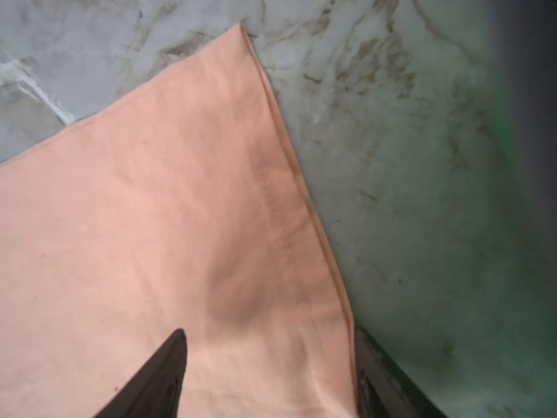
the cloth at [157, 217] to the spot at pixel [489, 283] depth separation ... 0.9 in
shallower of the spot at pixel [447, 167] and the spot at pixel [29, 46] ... the spot at pixel [447, 167]
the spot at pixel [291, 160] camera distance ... 4.2 in
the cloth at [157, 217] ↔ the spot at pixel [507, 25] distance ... 6.6 in
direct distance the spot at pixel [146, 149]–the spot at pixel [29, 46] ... 4.0 in
